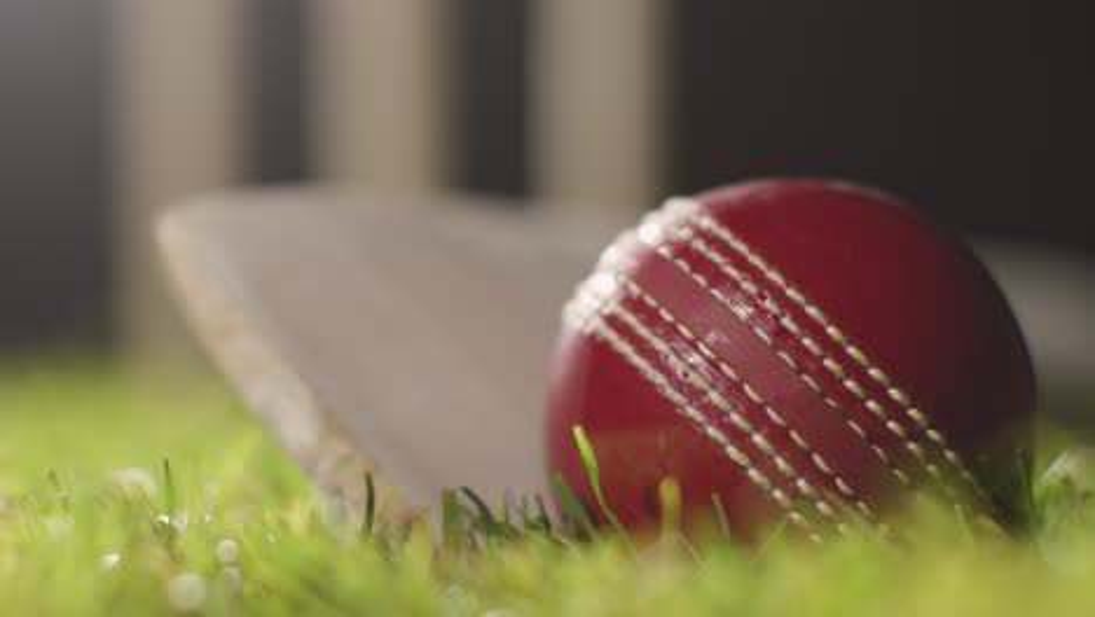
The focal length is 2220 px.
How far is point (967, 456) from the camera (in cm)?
33.0
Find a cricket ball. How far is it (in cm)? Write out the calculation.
Pixel: (789, 363)
Endpoints: (555, 358), (1032, 377)
Span in pixels = √((1032 − 555)² + (377 − 358)²) = 477 px
Real span ≈ 7.1 cm
Depth = focal length × real span / span in pixels = 2220 × 7.1 / 477 = 33.0 cm
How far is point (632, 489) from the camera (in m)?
0.333
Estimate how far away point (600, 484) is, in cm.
33.7
